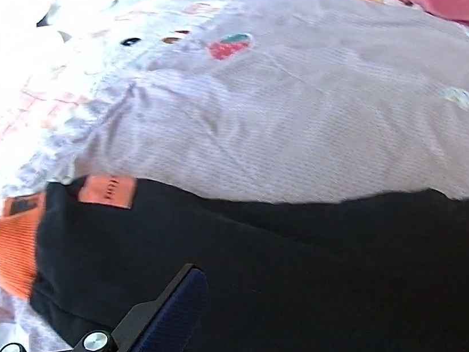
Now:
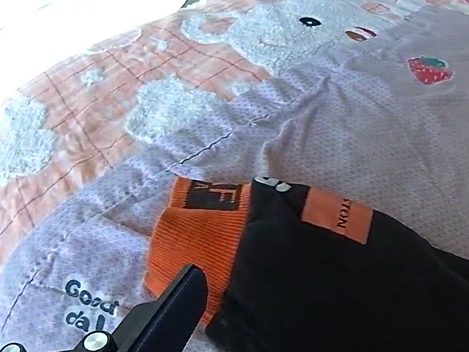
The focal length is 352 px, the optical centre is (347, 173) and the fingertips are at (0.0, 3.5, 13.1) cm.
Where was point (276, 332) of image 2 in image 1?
[61, 291]
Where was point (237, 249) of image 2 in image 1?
[35, 235]
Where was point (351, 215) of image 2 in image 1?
[116, 187]
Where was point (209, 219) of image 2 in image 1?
[20, 219]
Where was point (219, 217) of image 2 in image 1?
[25, 216]
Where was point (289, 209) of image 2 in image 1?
[68, 195]
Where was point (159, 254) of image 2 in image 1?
out of view
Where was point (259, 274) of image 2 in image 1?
[49, 249]
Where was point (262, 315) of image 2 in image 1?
[53, 280]
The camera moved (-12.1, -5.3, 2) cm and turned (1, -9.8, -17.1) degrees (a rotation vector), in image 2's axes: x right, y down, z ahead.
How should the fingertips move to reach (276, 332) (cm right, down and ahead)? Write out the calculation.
In image 1: (61, 291)
Lens distortion: too large to triangulate
Estimated depth ≈ 15.4 cm
Right of the camera ≈ -3.4 cm
Down from the camera ≈ 7.6 cm
Offset = (right, down, depth) − fingertips = (-3.4, 7.6, 15.4) − (0.0, 3.5, 13.1) = (-3.4, 4.1, 2.3) cm
Between the fingers? no
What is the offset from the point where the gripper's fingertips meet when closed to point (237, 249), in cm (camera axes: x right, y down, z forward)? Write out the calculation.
In image 1: (35, 235)
Lens distortion: too large to triangulate
Estimated depth ≈ 17.2 cm
Right of the camera ≈ -5.7 cm
Down from the camera ≈ 3.9 cm
Offset = (right, down, depth) − fingertips = (-5.7, 3.9, 17.2) − (0.0, 3.5, 13.1) = (-5.7, 0.4, 4.1) cm
Between the fingers? no
